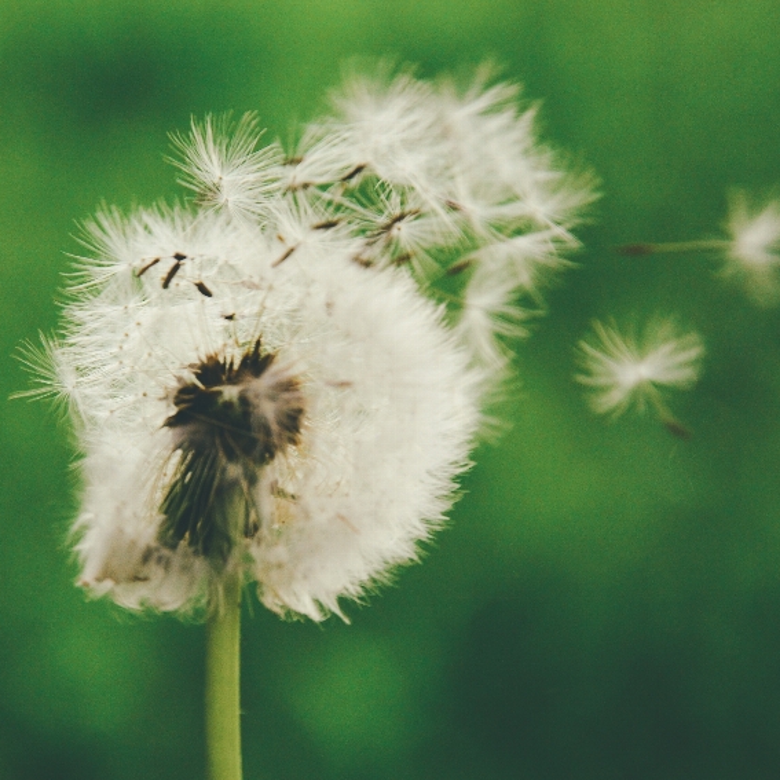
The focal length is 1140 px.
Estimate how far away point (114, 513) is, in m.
0.088
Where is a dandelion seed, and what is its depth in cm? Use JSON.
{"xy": [749, 248], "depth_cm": 10.5}
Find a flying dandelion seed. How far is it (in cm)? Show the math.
Pixel: (638, 369)
Edge pixels: (577, 376), (699, 366)
Apparent size = sqrt((699 - 577)^2 + (376 - 366)^2) = 122 px
Real size: about 1.2 cm
Distance = focal length * real size / apparent size = 1140 * 1.2 / 122 = 11.2 cm
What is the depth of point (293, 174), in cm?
9.2
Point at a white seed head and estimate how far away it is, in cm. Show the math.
Pixel: (300, 344)
Edge pixels: (94, 592), (511, 88)
Apparent size = sqrt((511 - 94)^2 + (592 - 88)^2) = 654 px
Real size: about 5.2 cm
Distance = focal length * real size / apparent size = 1140 * 5.2 / 654 = 9.1 cm
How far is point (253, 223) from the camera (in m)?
0.093
